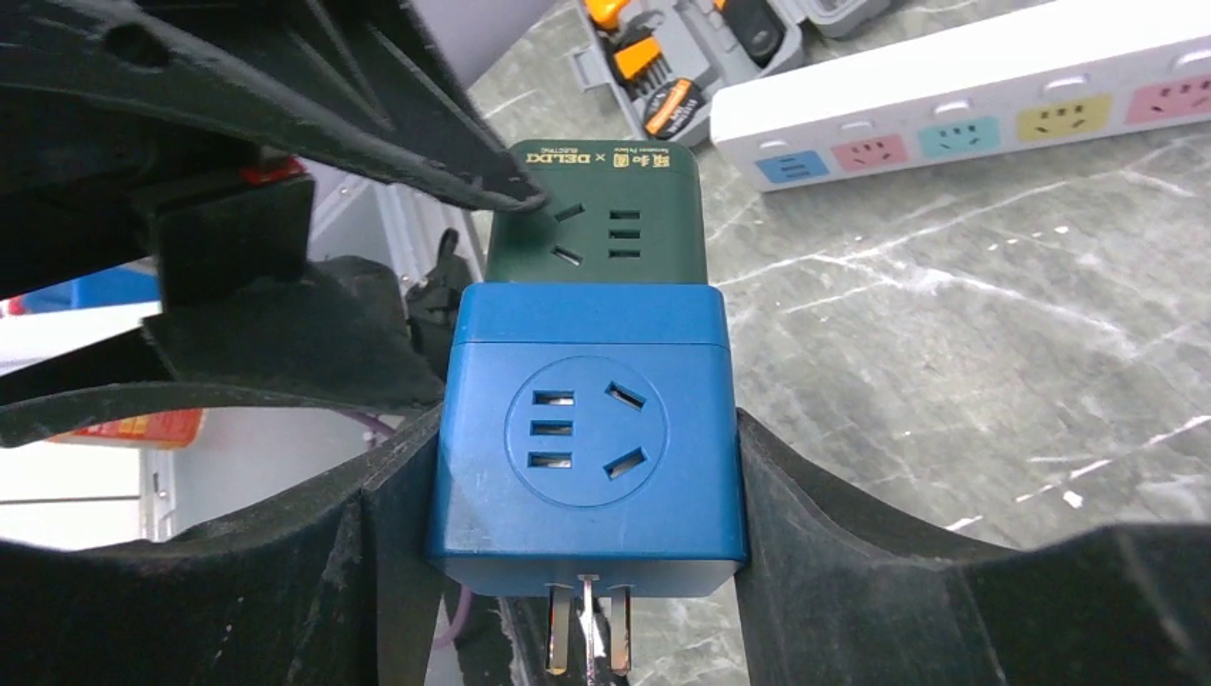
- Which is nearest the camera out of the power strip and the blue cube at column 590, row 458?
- the blue cube
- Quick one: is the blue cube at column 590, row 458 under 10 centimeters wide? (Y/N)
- Y
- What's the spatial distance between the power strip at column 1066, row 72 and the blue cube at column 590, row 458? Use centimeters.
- 26.5 centimeters
